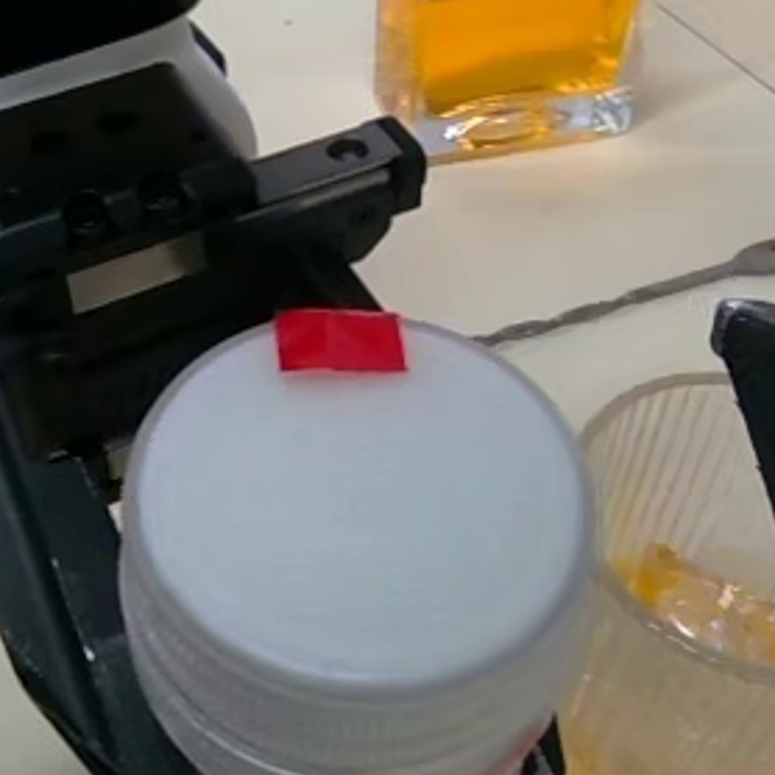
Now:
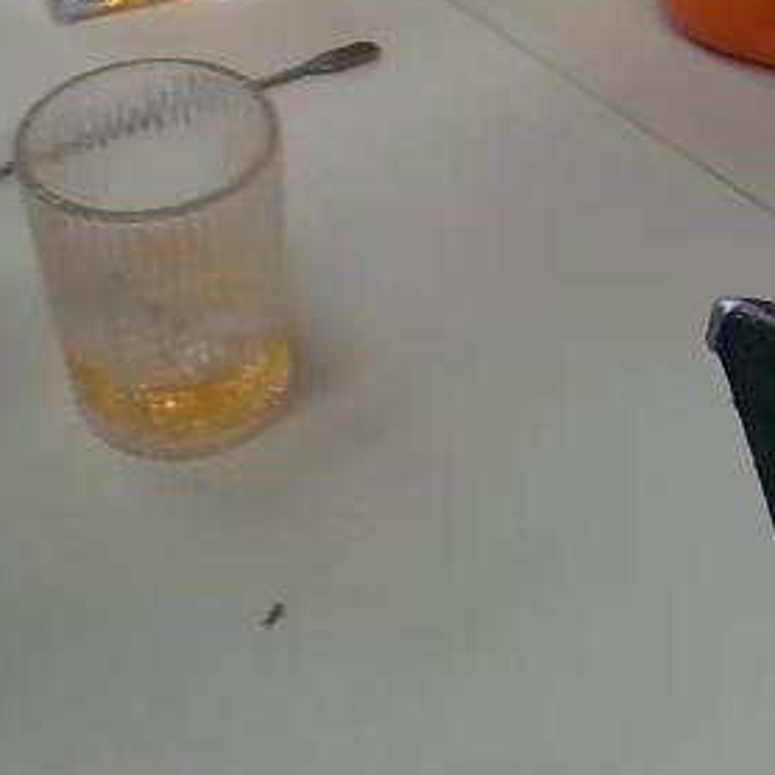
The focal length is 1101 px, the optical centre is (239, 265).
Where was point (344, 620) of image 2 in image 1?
out of view
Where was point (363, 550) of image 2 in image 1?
out of view
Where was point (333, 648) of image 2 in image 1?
out of view
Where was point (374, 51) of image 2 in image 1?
out of view
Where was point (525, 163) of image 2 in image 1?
out of view
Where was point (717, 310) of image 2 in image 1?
on the gripper
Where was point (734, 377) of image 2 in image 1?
on the gripper
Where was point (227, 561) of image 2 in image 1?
out of view
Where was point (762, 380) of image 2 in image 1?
on the gripper
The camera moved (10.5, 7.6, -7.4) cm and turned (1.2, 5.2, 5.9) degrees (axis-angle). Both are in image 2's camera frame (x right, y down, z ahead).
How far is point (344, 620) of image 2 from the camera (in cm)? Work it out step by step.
Same point in image 1: out of view, so can't triangulate
Depth by eye ≈ 27.7 cm
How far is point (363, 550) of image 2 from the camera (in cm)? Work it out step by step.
Same point in image 1: out of view, so can't triangulate
Depth by eye ≈ 29.2 cm
